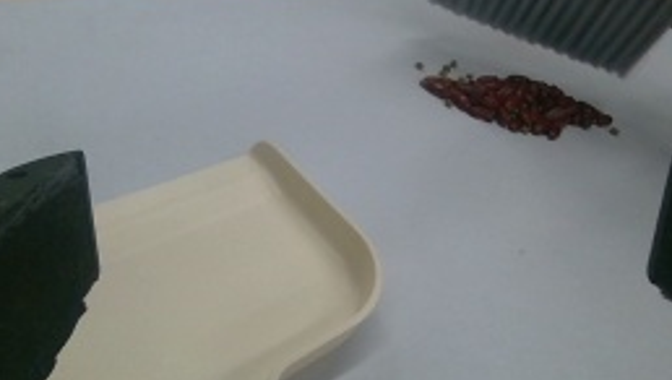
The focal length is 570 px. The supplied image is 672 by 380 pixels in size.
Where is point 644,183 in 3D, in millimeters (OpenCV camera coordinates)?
(186, -4, 349)

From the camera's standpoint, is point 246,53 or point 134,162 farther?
point 246,53

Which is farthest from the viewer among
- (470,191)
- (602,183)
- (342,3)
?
(342,3)

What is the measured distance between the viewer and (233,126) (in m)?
0.288

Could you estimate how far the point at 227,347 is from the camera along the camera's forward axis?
198 millimetres

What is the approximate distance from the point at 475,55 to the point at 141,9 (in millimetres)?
240

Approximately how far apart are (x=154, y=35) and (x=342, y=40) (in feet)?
0.416

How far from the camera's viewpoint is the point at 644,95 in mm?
446

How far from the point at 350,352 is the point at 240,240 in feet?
0.208

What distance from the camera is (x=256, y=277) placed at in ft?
0.730

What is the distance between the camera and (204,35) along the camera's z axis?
1.138ft

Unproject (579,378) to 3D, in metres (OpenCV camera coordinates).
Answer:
(0.095, 0.074, 0.229)

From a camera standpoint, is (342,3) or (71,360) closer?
(71,360)

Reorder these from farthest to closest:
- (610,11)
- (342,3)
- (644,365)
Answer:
(342,3) → (610,11) → (644,365)

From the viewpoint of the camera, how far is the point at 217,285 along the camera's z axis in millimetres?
215

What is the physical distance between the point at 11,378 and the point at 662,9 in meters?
0.401

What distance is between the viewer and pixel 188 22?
35.5cm

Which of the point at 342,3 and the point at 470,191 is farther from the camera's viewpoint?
the point at 342,3

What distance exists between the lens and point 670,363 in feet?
0.814

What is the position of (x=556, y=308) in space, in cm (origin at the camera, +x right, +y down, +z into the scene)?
(9.6, 5.2, 25.4)

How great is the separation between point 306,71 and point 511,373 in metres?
0.208

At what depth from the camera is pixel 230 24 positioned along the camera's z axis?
0.366m

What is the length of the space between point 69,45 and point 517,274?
0.859 feet
